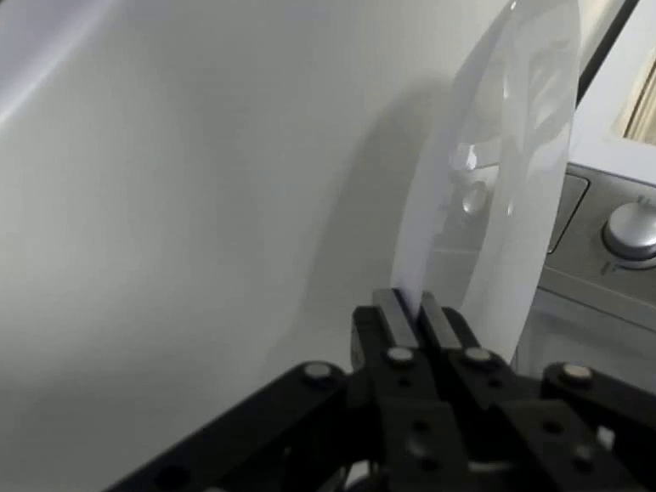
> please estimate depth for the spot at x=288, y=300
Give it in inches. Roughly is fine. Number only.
9
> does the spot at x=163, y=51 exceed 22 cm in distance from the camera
no
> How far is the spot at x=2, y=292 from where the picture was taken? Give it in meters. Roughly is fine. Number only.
0.12
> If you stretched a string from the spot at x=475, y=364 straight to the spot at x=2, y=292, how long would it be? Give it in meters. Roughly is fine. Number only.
0.10
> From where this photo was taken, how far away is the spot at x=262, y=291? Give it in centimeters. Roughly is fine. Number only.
20
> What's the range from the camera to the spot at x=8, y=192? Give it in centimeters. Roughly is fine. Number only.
12
